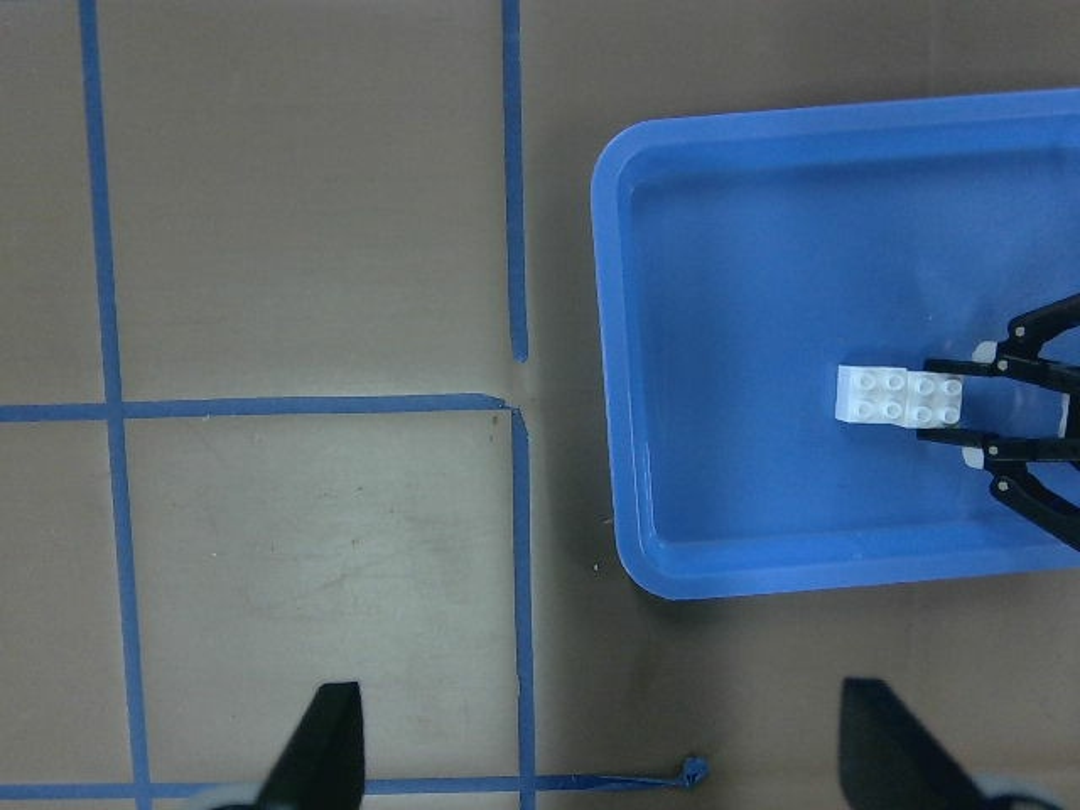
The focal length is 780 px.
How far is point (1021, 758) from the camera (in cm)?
48.8
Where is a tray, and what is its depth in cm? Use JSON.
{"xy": [745, 253], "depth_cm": 45.6}
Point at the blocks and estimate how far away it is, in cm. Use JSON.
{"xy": [900, 394], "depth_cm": 44.3}
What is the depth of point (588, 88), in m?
0.449
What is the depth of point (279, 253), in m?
0.459
